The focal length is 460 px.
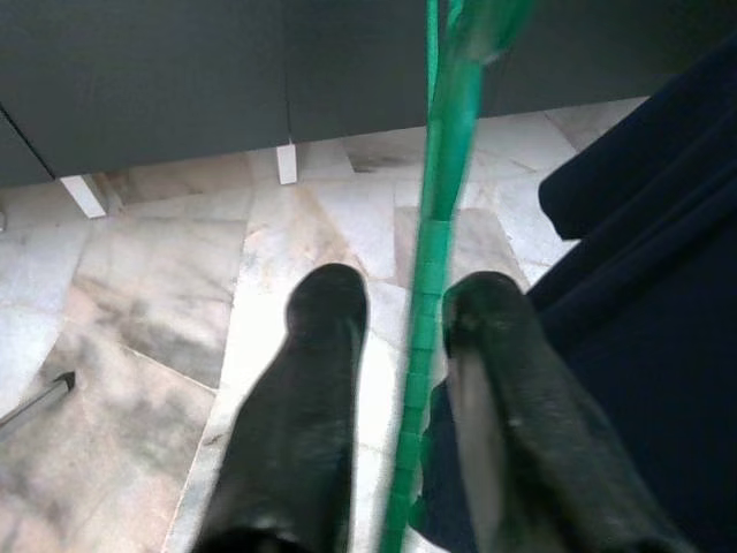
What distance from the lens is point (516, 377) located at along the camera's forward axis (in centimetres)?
7.0

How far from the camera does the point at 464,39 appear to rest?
72 mm

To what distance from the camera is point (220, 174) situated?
97.1 cm

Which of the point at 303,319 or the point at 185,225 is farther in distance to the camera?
the point at 185,225

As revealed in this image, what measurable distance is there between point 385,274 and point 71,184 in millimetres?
587

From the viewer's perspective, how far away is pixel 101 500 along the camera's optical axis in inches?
25.85

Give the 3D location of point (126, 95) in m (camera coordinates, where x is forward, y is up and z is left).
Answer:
(0.585, 0.237, 0.319)

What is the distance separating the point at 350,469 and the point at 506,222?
97.5 cm

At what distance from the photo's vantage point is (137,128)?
636mm

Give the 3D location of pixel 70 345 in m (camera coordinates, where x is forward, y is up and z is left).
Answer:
(0.767, -0.111, 0.512)

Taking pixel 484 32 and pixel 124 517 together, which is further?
pixel 124 517

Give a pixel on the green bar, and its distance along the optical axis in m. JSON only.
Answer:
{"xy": [430, 288], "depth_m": 0.092}

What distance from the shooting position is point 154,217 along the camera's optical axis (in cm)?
90.6

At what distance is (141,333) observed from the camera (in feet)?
2.595

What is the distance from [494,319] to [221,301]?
2.668 ft

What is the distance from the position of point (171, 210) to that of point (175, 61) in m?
0.411

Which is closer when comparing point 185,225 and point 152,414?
point 152,414

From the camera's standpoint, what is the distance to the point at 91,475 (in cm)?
67.1
